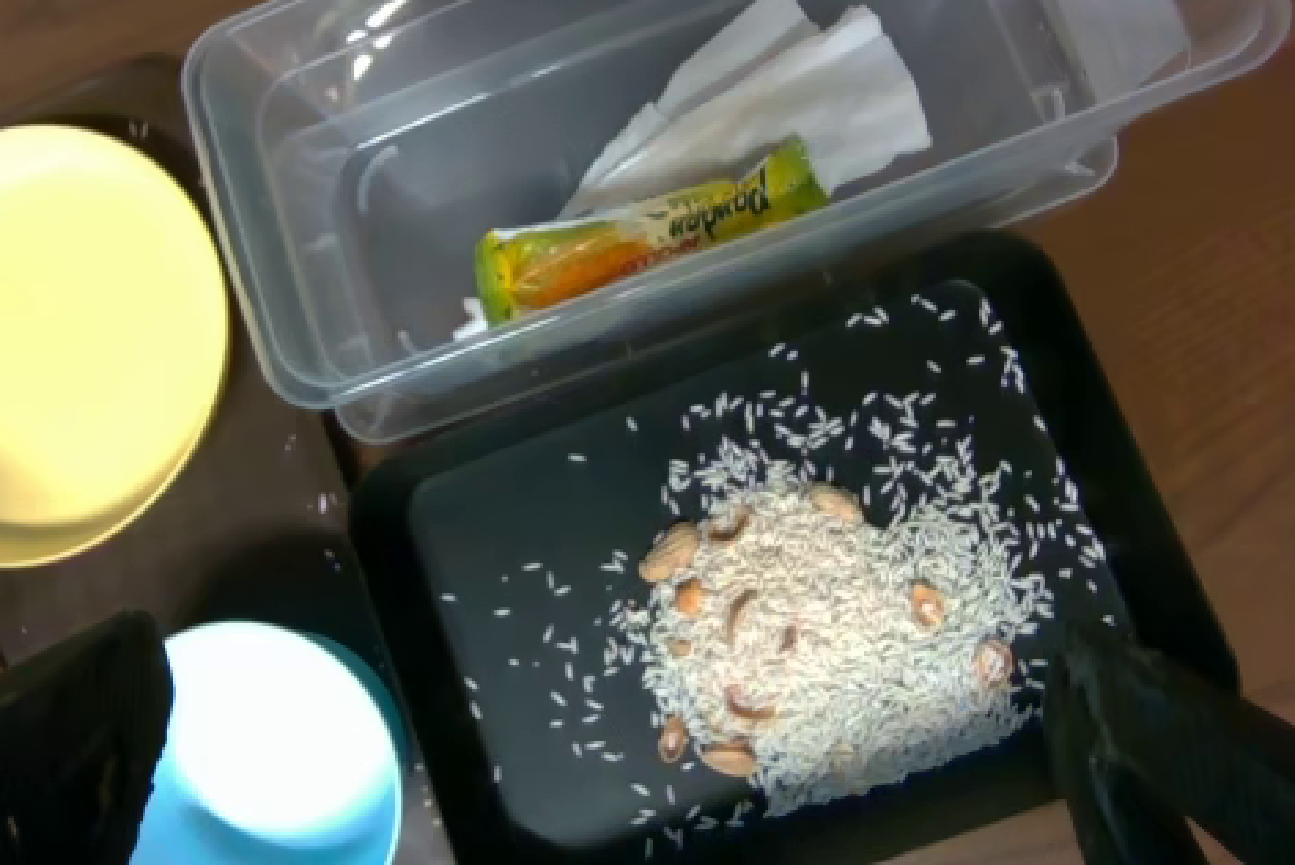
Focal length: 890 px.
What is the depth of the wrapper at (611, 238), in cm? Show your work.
True size ≈ 13.2 cm
Opposite edges: (478, 283), (811, 172)
Apparent size = √((811 − 478)² + (283 − 172)²) = 351 px
Depth = focal length × true size ÷ apparent size = 890 × 13.2 ÷ 351 = 33.5 cm
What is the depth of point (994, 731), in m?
0.33
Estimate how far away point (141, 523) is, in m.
0.37
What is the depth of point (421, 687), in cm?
34.3
